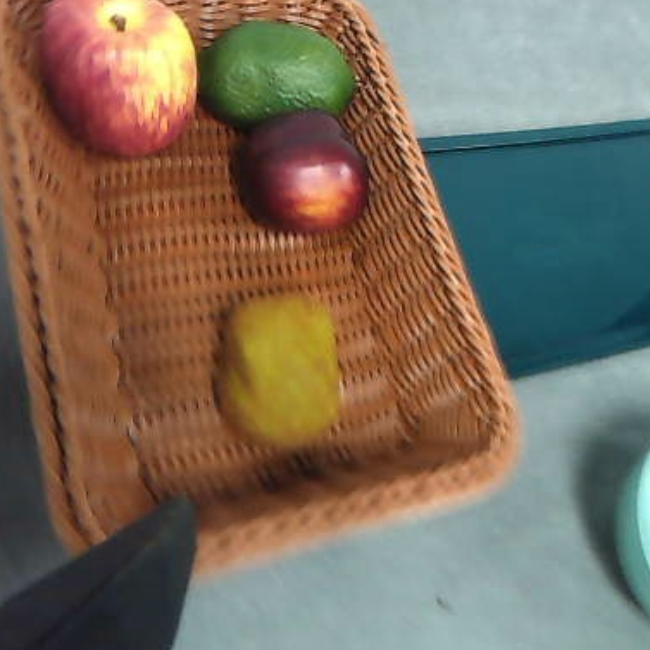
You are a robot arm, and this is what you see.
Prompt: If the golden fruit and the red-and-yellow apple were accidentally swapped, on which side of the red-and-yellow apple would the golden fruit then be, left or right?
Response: Left

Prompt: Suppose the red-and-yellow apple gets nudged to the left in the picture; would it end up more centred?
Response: No

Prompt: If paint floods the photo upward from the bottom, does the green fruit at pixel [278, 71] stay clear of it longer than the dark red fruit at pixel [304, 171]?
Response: Yes

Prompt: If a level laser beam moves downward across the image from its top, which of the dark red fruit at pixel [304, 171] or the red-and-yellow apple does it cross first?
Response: The red-and-yellow apple

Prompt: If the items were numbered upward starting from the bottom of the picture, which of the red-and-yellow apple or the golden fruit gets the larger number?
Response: The red-and-yellow apple

